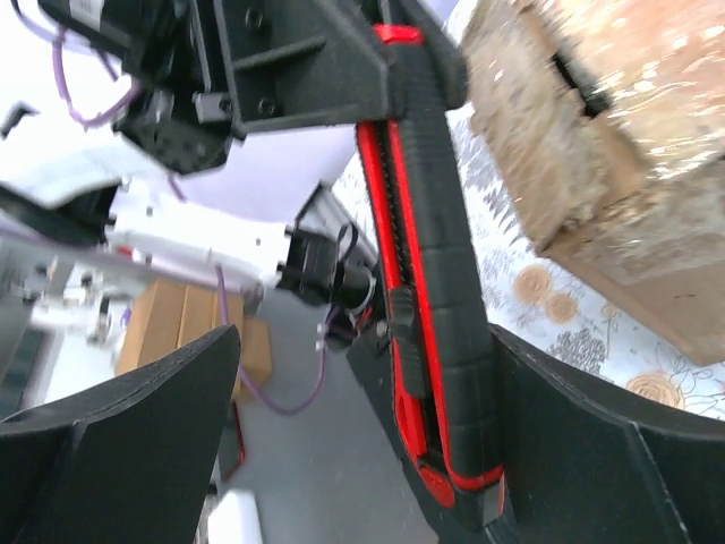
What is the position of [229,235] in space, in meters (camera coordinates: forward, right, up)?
(0.508, -0.153, 0.048)

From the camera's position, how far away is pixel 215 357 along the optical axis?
0.401 ft

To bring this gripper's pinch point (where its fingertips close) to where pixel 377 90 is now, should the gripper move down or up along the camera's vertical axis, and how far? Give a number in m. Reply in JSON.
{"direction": "up", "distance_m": 0.066}

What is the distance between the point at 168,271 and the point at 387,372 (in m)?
0.448

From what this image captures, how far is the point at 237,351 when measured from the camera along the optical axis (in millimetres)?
142

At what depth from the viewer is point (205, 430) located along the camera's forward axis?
11.5 centimetres

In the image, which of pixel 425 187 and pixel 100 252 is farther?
pixel 100 252

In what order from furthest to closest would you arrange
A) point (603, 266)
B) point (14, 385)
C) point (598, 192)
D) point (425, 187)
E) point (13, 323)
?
point (14, 385), point (13, 323), point (603, 266), point (598, 192), point (425, 187)

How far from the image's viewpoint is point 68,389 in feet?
8.010

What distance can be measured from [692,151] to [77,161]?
15.74 inches

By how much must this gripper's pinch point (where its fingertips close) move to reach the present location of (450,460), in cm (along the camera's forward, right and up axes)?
(-3.1, 2.5, -3.0)

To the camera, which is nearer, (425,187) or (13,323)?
(425,187)

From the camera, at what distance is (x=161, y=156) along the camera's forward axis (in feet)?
1.001

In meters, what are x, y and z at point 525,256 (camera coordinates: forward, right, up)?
(0.453, 0.165, 0.021)

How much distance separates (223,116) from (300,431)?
0.553 m

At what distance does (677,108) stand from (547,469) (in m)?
0.146

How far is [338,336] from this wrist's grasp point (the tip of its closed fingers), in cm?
50.3

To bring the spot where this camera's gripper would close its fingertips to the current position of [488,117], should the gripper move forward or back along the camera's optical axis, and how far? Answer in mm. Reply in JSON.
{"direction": "forward", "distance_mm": 87}

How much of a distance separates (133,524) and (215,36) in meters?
0.166

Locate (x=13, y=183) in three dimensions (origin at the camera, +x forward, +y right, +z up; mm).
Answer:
(390, -310, 83)

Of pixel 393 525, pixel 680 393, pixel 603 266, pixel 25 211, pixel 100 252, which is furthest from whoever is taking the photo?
pixel 100 252

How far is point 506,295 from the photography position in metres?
0.453

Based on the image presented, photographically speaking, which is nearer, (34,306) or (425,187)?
(425,187)

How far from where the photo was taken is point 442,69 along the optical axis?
0.383ft

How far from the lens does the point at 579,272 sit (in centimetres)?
20.2

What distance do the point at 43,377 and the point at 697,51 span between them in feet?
9.804

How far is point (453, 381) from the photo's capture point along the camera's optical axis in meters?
0.114
